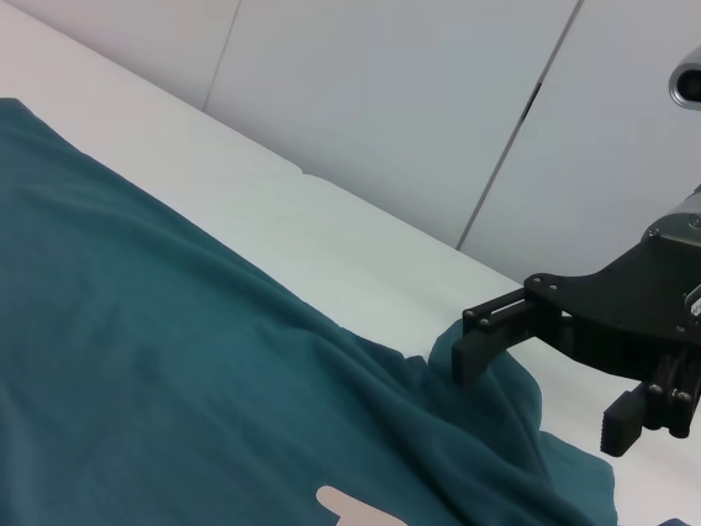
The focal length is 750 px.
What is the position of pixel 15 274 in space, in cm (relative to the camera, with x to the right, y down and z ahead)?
(-18.2, 0.6, 41.4)

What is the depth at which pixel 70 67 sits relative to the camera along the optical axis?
35.30 inches

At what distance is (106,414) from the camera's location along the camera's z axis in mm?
336

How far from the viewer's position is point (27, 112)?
2.097 ft

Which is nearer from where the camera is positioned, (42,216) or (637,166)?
(42,216)

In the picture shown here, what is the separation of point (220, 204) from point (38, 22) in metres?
0.566

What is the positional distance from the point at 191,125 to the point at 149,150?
6.48 inches

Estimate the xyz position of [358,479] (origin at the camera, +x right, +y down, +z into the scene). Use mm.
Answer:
(4, 106, 368)

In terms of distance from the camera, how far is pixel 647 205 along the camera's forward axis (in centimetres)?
80.1

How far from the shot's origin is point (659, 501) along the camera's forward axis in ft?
1.595

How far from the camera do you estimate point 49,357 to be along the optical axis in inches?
14.08

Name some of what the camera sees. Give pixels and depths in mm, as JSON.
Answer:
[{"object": "shirt", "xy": [151, 368], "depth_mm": 383}]

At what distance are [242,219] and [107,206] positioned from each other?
13.9 centimetres

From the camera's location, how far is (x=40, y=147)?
59.5 centimetres

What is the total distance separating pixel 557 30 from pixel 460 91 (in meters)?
0.120

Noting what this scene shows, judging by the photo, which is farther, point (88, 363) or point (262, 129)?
point (262, 129)

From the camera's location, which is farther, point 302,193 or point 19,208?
point 302,193

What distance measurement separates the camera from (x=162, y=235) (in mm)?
528
